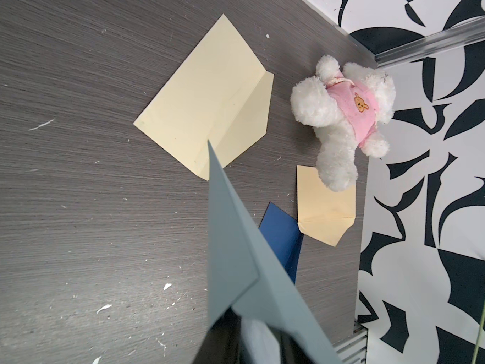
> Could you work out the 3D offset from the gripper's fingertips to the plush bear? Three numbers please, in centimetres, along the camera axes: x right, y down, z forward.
16.1, -16.6, 35.6
